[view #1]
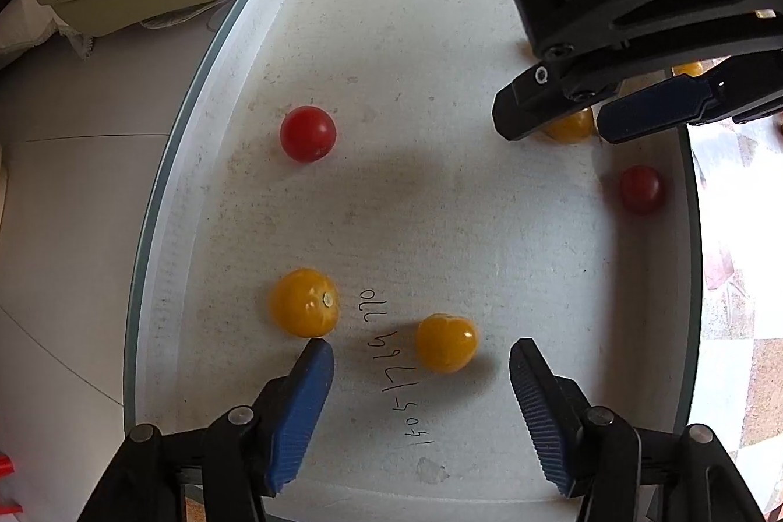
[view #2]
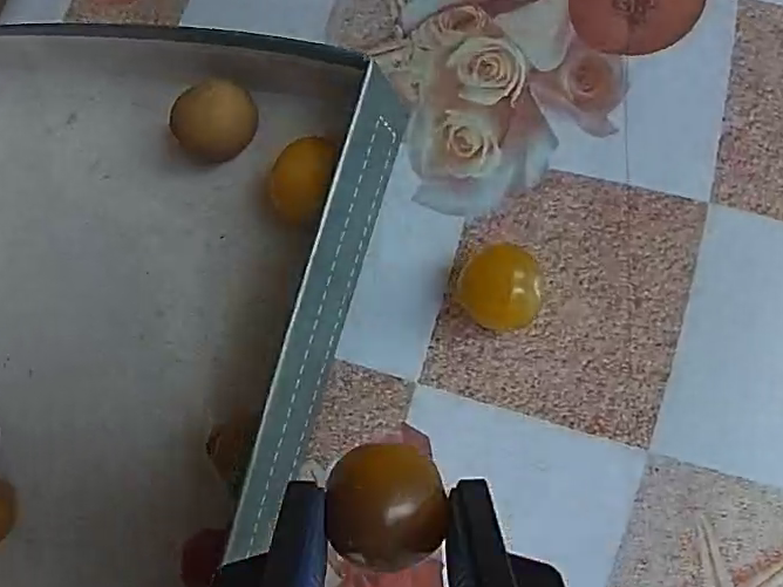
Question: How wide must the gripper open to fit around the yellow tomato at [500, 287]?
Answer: Maybe 0.024 m.

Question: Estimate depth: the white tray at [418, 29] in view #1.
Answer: About 0.157 m from the camera.

